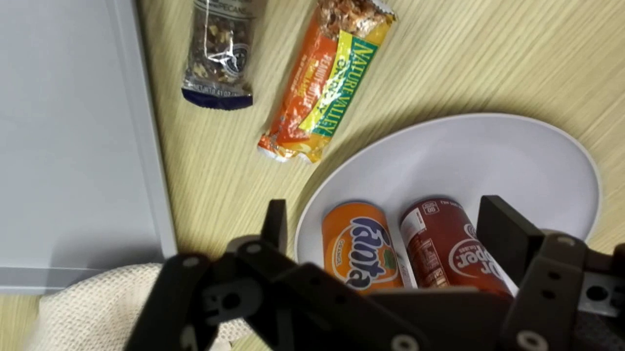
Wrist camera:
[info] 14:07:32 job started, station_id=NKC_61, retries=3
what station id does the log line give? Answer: NKC_61
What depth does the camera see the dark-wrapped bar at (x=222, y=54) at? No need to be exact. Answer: Around 8 inches
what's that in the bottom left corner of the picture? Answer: it's a cream-coloured textured cloth.
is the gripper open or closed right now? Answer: it's open
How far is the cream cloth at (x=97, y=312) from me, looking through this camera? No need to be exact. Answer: Around 12 inches
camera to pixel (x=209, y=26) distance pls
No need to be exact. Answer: Around 8 inches
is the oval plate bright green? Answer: no, it's light grey
